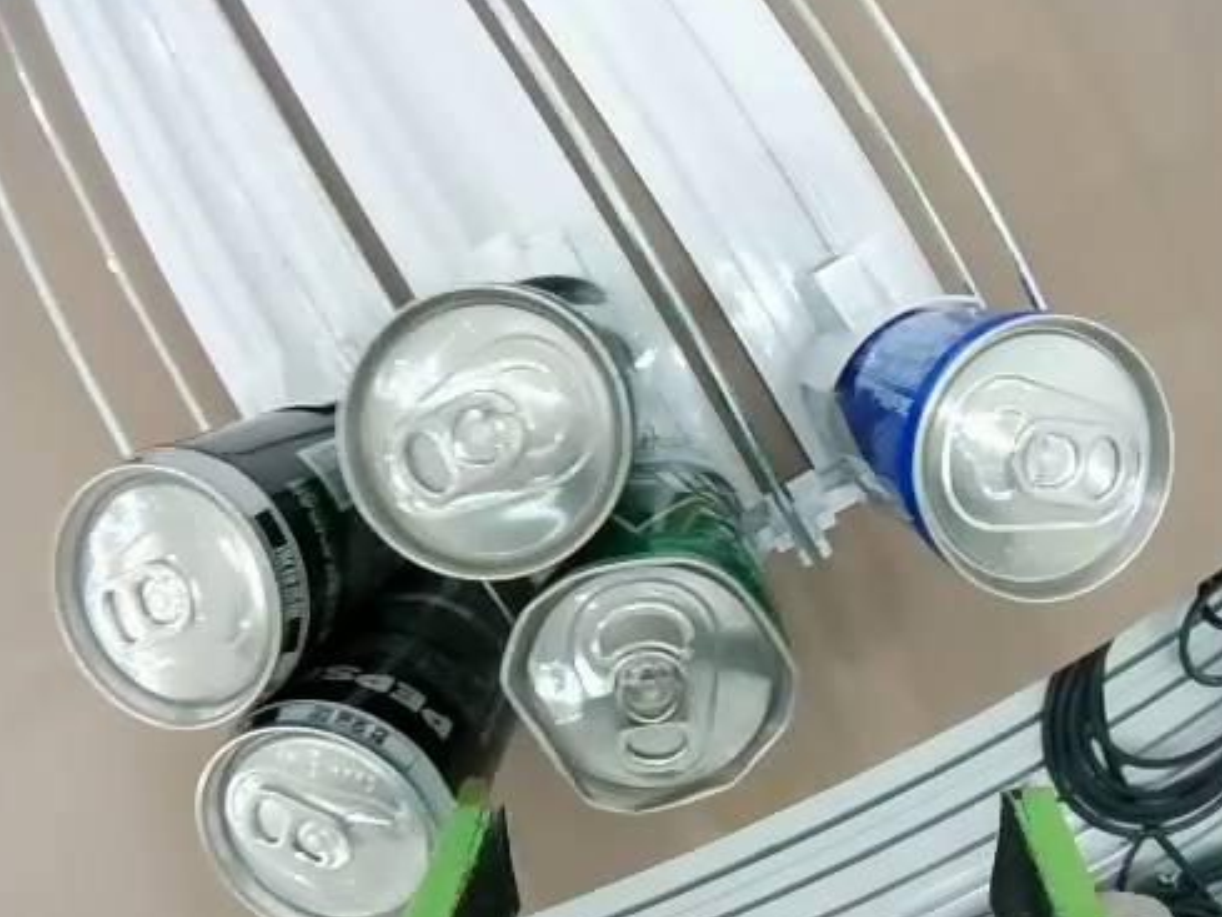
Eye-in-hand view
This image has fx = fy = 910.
The real-world width of one of the cans is close to 0.051 m.
